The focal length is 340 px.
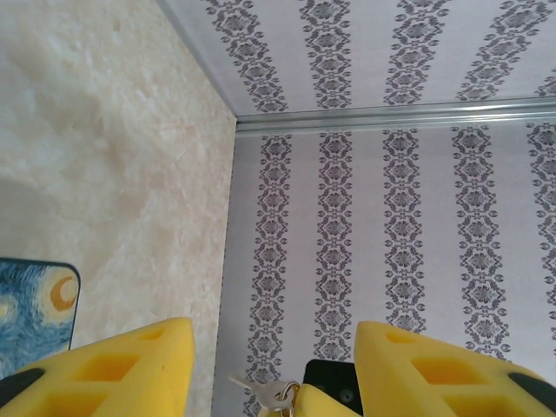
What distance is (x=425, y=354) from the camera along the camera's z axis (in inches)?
2.82

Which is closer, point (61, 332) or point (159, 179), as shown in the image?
point (61, 332)

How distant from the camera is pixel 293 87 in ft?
2.199

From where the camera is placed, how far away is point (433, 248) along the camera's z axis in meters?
0.655

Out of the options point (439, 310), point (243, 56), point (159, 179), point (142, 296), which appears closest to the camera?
point (142, 296)

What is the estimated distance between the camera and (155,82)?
42.8 cm

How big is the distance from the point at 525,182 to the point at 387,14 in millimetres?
422

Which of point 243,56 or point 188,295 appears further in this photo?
point 243,56

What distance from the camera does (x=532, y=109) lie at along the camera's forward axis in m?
0.654

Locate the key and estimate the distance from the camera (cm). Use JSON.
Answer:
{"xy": [265, 393], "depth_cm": 13.6}

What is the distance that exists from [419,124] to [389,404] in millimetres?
734

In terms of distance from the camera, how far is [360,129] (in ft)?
2.432

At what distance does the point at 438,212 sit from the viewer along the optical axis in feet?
2.190

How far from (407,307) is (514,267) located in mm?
204

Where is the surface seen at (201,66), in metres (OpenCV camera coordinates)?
(-0.118, -0.241, 0.565)

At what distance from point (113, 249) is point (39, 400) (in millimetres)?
324

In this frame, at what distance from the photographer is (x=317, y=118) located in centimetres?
75.2

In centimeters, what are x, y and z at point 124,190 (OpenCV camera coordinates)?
(-16.1, -2.3, 37.1)
